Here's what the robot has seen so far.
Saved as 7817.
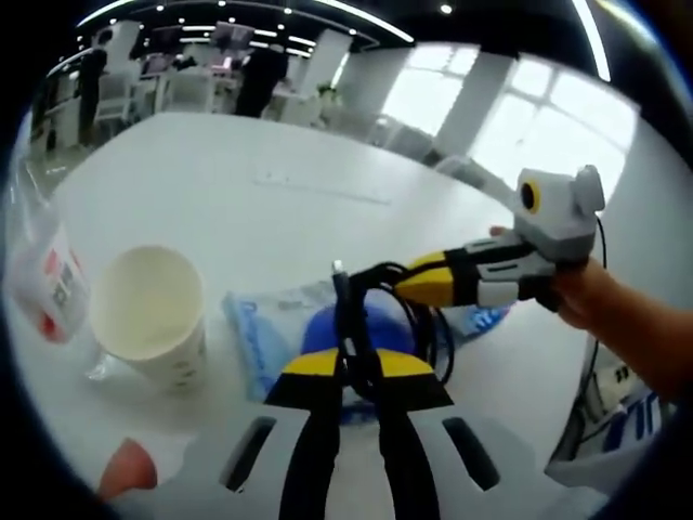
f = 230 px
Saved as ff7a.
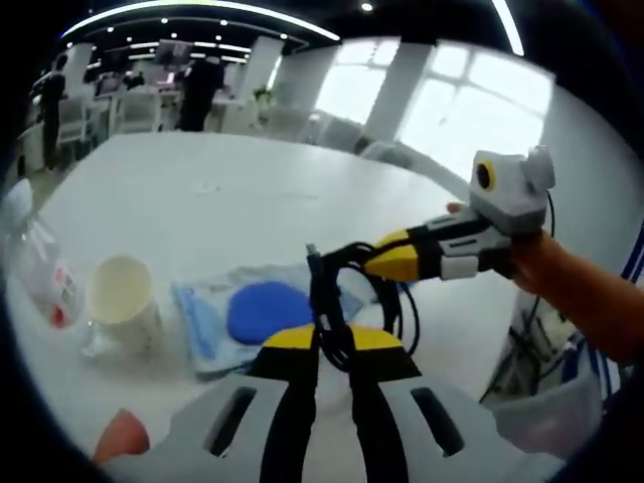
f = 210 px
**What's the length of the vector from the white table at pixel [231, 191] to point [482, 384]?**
approximately 61.3 centimeters

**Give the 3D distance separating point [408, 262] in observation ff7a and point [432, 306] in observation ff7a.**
approximately 24.7 centimeters

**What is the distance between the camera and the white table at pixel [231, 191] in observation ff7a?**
approximately 43.0 centimeters

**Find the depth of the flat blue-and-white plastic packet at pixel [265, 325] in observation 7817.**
approximately 16.2 centimeters

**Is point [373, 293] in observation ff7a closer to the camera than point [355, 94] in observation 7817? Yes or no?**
yes

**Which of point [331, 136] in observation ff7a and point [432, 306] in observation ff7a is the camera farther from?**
point [331, 136] in observation ff7a

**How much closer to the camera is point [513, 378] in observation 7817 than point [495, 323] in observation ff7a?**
13.0 centimeters

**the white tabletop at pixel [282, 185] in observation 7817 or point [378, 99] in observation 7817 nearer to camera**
the white tabletop at pixel [282, 185] in observation 7817

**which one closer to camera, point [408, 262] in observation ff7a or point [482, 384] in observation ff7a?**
point [408, 262] in observation ff7a

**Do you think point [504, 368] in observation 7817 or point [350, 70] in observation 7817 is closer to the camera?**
point [504, 368] in observation 7817

